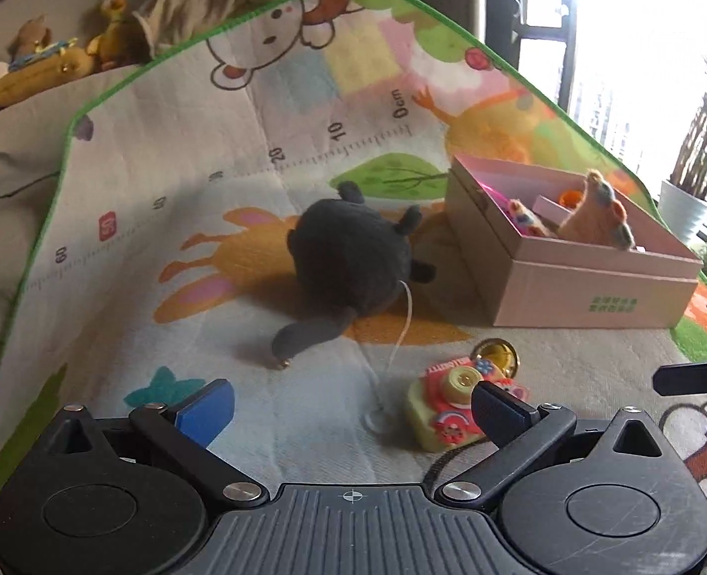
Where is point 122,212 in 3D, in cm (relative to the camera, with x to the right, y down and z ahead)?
(-37.7, -12.5, 51.8)

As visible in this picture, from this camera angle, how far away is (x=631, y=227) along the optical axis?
0.309m

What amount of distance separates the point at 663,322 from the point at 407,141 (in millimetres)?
423

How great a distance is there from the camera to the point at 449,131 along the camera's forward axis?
0.515m

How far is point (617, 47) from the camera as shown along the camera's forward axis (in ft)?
5.565

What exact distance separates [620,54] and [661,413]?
2834 mm

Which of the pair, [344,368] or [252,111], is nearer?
[344,368]

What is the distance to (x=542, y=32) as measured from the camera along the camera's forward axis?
87.08 inches

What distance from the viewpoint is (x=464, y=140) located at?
1.689 feet

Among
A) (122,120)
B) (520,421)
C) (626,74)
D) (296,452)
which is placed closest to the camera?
(520,421)

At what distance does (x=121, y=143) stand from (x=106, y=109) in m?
0.078

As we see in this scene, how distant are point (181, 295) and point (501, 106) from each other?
519 mm

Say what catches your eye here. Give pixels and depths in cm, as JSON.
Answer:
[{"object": "pink cardboard box", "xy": [595, 288], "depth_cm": 22.0}, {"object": "colourful play mat", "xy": [201, 163], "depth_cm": 54.3}, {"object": "dark grey plush", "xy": [351, 258], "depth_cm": 21.3}]

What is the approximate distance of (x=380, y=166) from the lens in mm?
511

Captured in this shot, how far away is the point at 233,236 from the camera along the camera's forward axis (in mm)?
316

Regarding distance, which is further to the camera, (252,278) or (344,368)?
(252,278)

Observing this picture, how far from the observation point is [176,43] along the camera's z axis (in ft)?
2.534

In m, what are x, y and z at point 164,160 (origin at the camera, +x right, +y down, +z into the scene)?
(-0.310, -0.210, 0.533)
